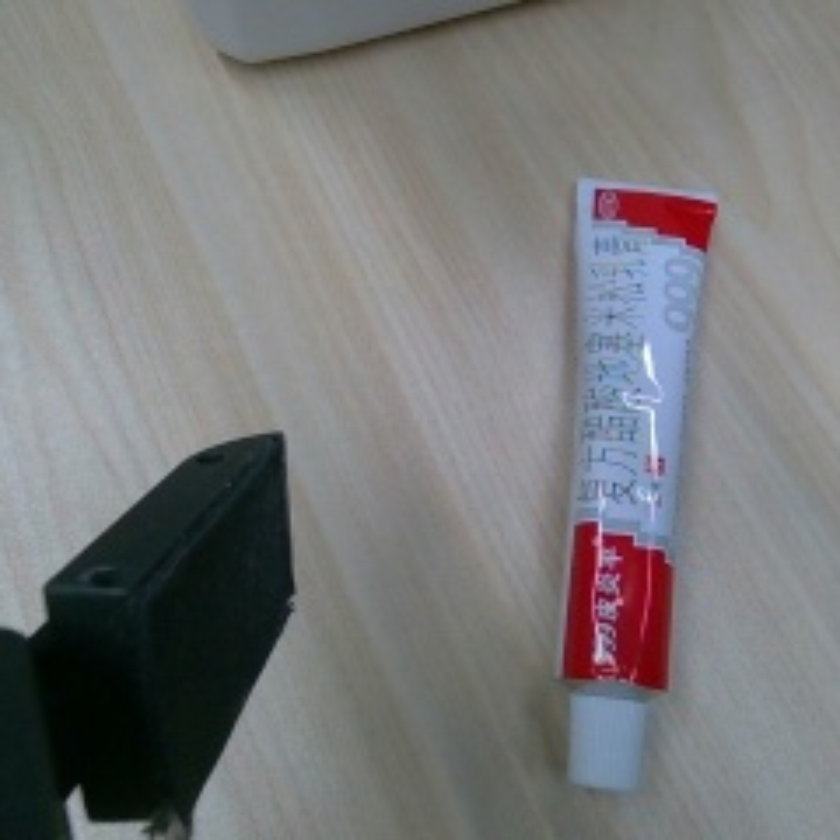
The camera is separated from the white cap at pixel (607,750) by 138 millimetres.
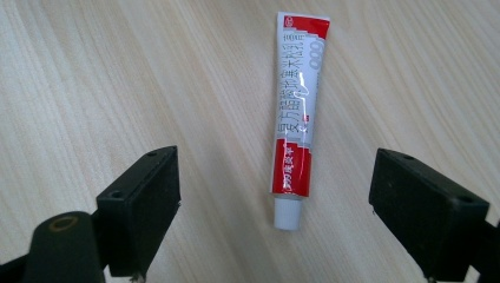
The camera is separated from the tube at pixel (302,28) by 159 millimetres.
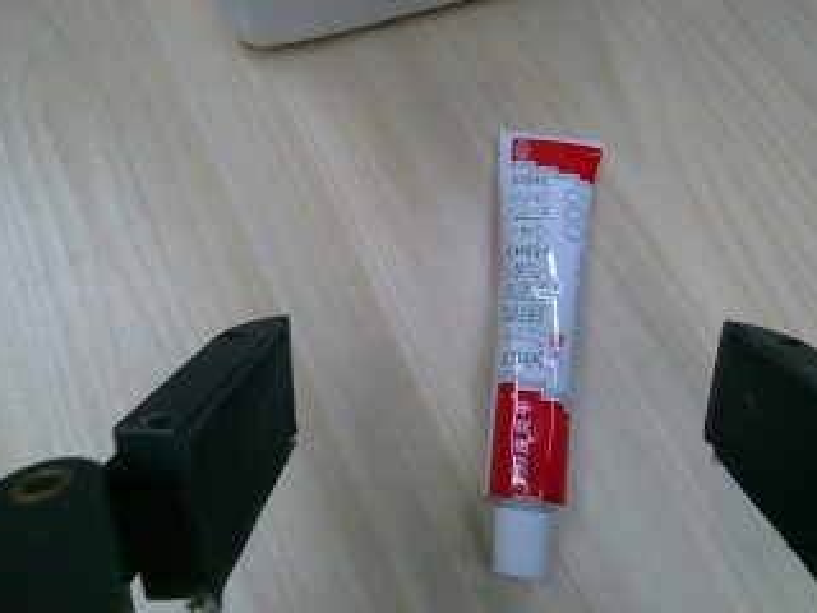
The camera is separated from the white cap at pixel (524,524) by 139 millimetres.
